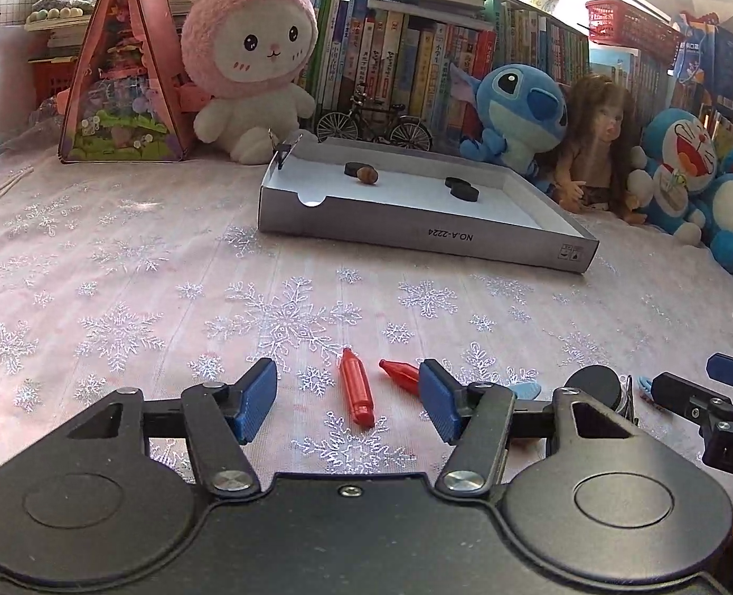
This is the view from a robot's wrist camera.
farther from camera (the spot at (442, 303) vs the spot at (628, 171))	the spot at (628, 171)
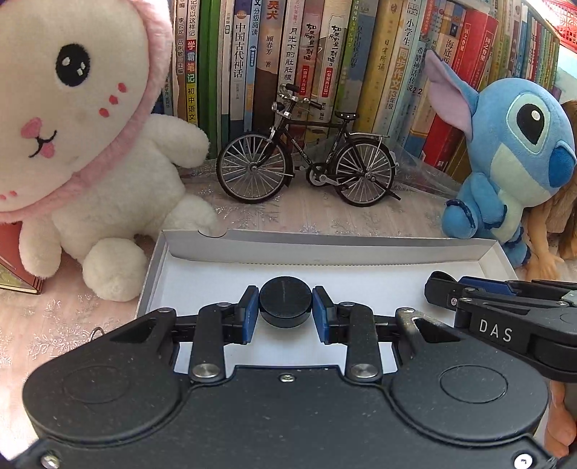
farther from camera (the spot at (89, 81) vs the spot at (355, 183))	the spot at (355, 183)
